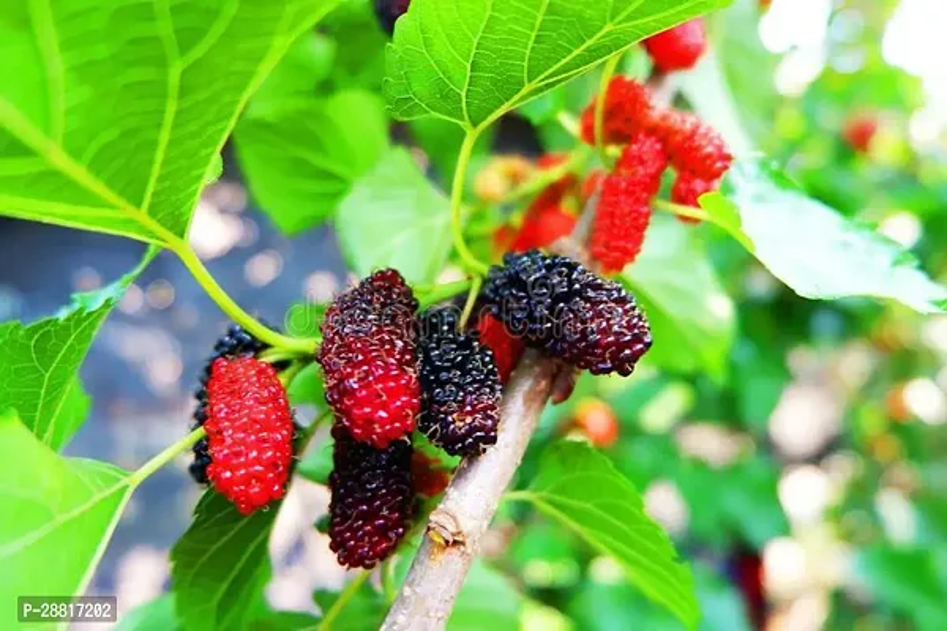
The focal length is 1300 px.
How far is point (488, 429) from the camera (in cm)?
17.6
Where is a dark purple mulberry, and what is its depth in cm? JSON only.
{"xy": [373, 358], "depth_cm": 17.7}
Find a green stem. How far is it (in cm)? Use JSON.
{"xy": [460, 205], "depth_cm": 20.0}
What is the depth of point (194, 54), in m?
0.153
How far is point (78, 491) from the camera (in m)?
0.173
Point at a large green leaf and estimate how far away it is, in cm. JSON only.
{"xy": [815, 243], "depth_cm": 19.5}
